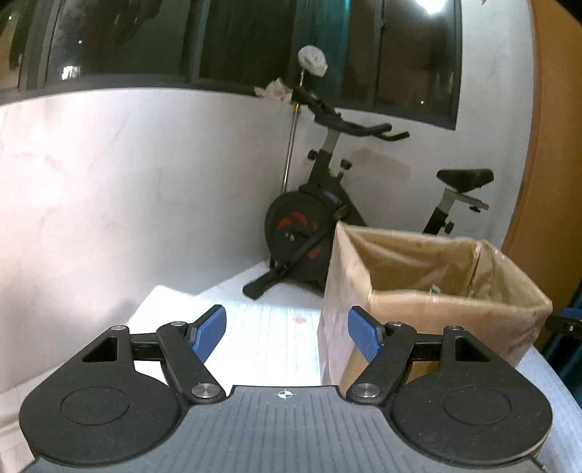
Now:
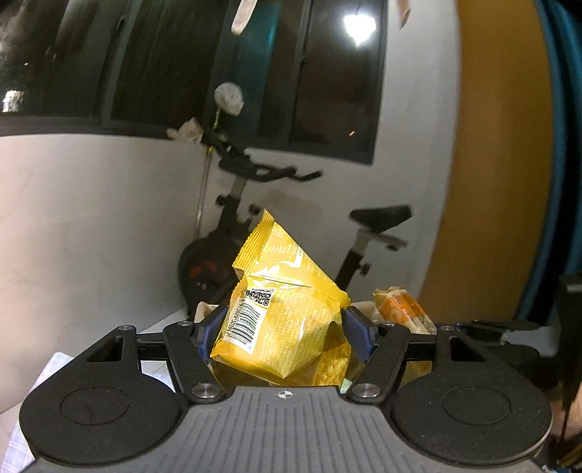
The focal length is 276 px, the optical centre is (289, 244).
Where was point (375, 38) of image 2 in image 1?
[449, 8]
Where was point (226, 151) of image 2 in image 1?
[318, 108]
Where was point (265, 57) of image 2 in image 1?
[344, 22]
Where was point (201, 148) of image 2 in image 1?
[288, 107]
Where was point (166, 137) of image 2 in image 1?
[254, 95]
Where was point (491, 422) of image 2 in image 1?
on the gripper
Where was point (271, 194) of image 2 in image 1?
[358, 152]
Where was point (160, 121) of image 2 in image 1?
[247, 80]
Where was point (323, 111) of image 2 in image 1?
[406, 75]
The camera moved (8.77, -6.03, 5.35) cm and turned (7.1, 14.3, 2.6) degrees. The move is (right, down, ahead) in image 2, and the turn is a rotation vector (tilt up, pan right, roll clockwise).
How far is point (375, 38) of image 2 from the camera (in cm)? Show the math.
Same point in image 1: (449, 8)
Lens distortion: too large to triangulate
Depth ≈ 109.7 cm
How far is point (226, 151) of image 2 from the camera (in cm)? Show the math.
Same point in image 1: (318, 108)
Lens distortion: too large to triangulate
Depth ≈ 105.6 cm
